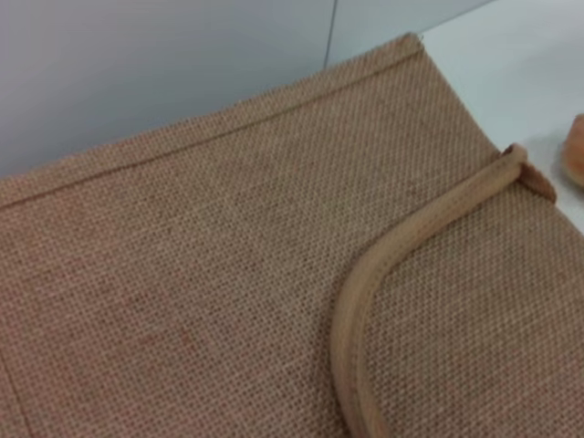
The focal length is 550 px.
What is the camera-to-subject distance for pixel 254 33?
0.959 feet

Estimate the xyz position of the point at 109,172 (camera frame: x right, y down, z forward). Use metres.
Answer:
(-0.074, -0.021, 0.234)

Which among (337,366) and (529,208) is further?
(529,208)

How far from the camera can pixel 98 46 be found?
234mm

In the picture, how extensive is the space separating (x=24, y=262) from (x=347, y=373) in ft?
0.42

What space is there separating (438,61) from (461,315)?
223 mm

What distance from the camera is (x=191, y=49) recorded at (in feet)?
0.88

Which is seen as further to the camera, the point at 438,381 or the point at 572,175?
the point at 572,175

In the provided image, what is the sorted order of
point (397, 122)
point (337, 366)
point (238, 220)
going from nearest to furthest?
point (337, 366) → point (238, 220) → point (397, 122)

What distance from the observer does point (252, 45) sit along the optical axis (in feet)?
0.97

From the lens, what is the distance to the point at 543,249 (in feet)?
0.81

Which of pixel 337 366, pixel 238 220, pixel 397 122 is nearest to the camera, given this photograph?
pixel 337 366

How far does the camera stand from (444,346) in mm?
215

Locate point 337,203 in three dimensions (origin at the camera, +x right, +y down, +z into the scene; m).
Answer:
(0.023, -0.008, 0.244)

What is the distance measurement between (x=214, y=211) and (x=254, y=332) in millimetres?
56

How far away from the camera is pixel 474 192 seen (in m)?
0.25

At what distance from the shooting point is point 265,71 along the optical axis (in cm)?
31.8

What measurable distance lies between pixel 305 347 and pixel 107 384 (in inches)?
2.80

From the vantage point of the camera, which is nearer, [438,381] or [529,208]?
[438,381]

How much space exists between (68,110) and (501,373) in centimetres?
20.7

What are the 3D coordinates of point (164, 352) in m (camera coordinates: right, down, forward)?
(-0.044, 0.047, 0.202)

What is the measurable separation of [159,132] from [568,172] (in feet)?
0.72

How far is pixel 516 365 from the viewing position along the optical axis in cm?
21.4
